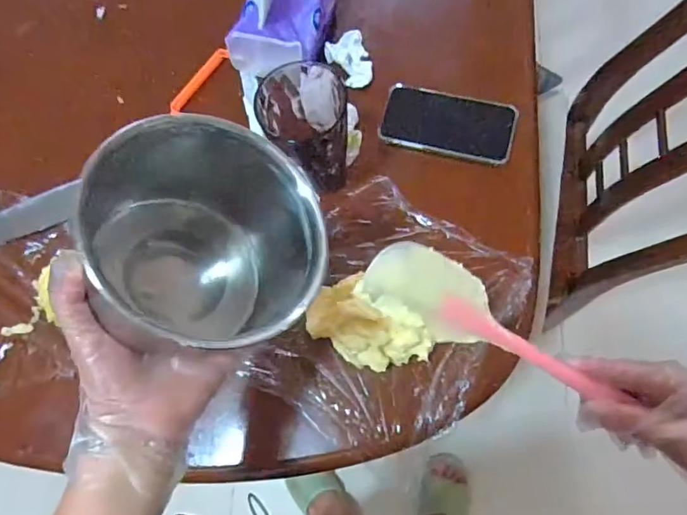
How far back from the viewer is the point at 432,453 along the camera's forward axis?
43.87 inches

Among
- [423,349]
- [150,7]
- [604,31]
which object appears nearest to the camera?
[423,349]

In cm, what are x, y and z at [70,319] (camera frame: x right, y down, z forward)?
(-16.4, 3.7, 29.8)

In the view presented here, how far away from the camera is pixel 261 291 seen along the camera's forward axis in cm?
37.6

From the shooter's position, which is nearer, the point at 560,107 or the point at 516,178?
the point at 516,178

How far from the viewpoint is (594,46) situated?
1.524m

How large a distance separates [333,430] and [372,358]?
0.086 m

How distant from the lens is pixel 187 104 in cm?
61.4

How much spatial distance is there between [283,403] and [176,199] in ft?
0.815

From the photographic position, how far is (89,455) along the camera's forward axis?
30.0 cm

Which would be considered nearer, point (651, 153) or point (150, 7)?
point (651, 153)

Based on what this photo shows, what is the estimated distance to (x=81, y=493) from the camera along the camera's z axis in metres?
0.285

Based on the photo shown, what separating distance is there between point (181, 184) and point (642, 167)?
2.084ft

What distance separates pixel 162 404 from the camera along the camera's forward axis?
316mm

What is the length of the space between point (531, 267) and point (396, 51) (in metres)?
0.306

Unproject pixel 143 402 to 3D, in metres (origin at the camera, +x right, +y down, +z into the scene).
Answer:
(-0.125, 0.091, 0.310)

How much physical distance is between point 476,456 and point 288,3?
3.090 ft

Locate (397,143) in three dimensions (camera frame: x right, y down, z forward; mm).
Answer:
(64, -135, 588)

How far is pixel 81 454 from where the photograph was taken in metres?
0.300

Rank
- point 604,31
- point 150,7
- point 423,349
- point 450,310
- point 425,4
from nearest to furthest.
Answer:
point 450,310, point 423,349, point 425,4, point 150,7, point 604,31

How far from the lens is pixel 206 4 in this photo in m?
0.798

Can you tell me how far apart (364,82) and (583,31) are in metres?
1.293

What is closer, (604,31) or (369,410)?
(369,410)
